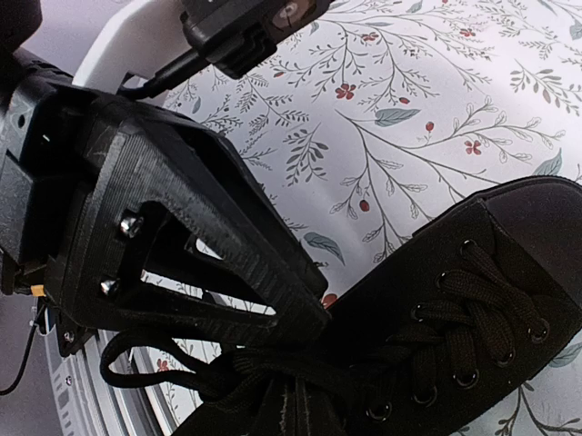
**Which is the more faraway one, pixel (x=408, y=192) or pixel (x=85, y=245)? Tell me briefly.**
Ranking pixel (x=408, y=192) and pixel (x=85, y=245) by depth, the farther comes out as pixel (x=408, y=192).

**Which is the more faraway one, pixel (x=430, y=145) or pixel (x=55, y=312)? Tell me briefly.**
Ranking pixel (x=430, y=145) and pixel (x=55, y=312) by depth, the farther comes out as pixel (x=55, y=312).

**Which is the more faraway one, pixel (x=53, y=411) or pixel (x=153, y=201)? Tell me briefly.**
Ranking pixel (x=53, y=411) and pixel (x=153, y=201) by depth, the farther comes out as pixel (x=53, y=411).

